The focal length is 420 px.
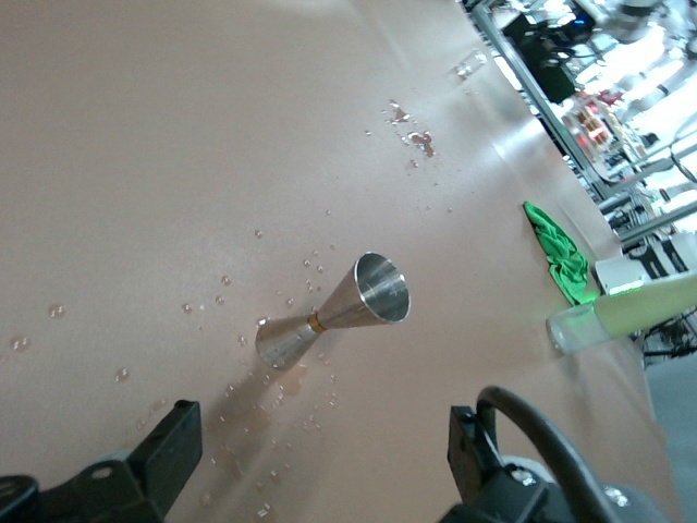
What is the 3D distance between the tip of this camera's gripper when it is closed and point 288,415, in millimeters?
161

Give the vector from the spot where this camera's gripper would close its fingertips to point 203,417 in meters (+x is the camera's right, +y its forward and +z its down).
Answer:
(-0.085, 0.105, 0.035)

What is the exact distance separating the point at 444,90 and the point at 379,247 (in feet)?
2.041

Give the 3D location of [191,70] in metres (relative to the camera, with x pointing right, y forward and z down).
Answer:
(-0.156, 0.407, -0.190)

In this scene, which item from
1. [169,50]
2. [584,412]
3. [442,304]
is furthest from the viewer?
[584,412]

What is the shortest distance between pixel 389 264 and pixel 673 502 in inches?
34.53

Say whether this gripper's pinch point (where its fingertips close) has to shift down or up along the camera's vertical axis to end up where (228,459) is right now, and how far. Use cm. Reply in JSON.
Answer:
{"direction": "down", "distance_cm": 6.1}

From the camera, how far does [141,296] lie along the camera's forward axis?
277mm

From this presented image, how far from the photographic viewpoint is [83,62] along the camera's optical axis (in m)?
0.326

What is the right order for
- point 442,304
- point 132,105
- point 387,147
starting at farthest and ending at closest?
point 387,147
point 442,304
point 132,105

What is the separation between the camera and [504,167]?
1.016 m

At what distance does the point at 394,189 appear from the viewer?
58.2 cm

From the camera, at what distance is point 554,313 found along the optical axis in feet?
2.636

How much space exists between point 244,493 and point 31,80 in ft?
1.034

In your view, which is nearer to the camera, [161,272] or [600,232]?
[161,272]

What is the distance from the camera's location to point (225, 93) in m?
0.428

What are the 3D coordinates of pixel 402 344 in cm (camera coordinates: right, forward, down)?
(5.3, 44.2, 8.2)

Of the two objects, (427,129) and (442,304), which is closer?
(442,304)

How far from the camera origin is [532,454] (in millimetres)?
518

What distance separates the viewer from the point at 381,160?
0.594 meters

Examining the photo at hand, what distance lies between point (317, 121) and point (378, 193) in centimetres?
11.7

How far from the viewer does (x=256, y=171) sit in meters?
0.407

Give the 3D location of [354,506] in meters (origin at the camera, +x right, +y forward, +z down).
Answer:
(0.002, 0.317, 0.181)

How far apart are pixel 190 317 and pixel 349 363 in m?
0.148

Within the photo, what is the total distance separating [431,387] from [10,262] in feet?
1.218

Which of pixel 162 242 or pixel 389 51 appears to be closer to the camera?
pixel 162 242

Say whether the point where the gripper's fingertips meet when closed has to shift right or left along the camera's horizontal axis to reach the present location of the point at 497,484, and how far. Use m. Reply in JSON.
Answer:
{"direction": "right", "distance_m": 0.046}
